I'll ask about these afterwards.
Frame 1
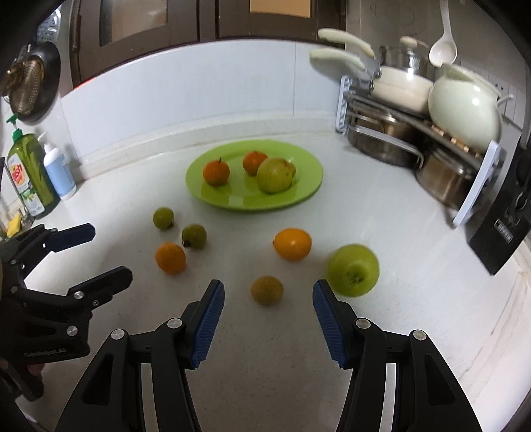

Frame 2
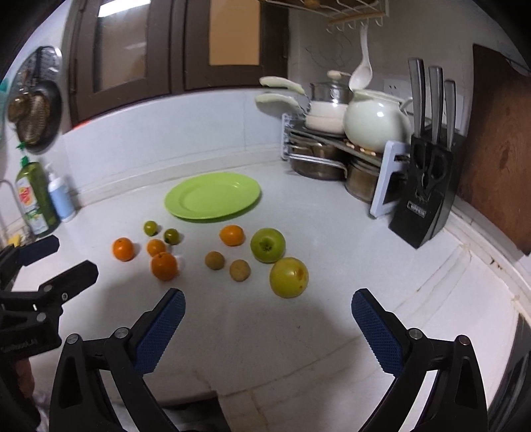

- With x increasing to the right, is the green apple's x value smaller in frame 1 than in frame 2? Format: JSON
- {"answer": "no"}
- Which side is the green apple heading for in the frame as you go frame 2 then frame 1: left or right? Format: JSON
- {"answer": "right"}
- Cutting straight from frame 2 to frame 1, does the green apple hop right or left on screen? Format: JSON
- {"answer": "right"}
